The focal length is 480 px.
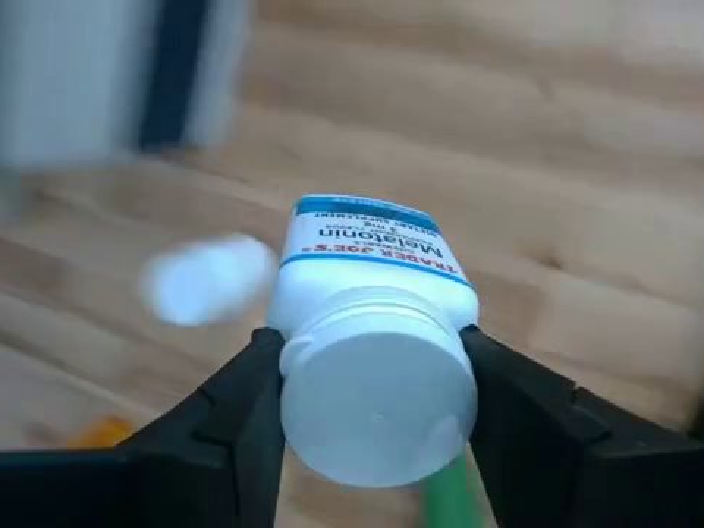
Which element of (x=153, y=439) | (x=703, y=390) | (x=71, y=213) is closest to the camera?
(x=153, y=439)

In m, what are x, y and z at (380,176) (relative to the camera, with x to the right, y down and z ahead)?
(0.016, -0.049, 0.271)

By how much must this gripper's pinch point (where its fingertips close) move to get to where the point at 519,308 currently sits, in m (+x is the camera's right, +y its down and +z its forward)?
(0.085, 0.005, 0.156)

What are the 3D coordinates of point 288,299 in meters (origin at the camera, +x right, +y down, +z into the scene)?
(-0.014, 0.008, 0.102)

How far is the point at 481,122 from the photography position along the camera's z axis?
253 millimetres

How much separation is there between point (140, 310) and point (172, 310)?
0.359 ft

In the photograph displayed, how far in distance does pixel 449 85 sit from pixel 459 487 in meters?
0.22

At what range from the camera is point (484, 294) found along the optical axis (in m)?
0.27

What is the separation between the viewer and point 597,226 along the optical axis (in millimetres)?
249

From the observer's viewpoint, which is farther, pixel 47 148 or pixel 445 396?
pixel 47 148

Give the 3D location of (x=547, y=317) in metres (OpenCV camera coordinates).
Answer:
(0.106, 0.029, 0.263)

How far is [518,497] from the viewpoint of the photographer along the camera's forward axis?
3.04 inches

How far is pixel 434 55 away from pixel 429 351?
212mm

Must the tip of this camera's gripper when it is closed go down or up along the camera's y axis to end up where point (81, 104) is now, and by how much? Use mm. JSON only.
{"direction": "up", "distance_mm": 77}

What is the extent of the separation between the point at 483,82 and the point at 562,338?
142mm

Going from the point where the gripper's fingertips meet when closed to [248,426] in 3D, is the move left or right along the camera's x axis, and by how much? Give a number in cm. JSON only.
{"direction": "left", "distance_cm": 2.2}

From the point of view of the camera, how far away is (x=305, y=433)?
0.09 meters

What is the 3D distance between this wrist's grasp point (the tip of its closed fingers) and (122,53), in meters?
0.16

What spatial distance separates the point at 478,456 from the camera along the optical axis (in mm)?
92

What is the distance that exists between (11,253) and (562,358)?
1.270 ft

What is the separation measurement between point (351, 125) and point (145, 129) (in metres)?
0.11

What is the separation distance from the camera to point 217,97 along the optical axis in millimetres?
279

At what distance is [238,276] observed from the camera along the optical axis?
0.835 ft

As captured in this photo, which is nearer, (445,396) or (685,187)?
(445,396)

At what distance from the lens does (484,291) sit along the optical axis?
0.27 metres

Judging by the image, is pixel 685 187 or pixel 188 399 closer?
pixel 188 399

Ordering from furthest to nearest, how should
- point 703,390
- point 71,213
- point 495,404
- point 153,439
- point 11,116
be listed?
point 71,213
point 703,390
point 11,116
point 495,404
point 153,439
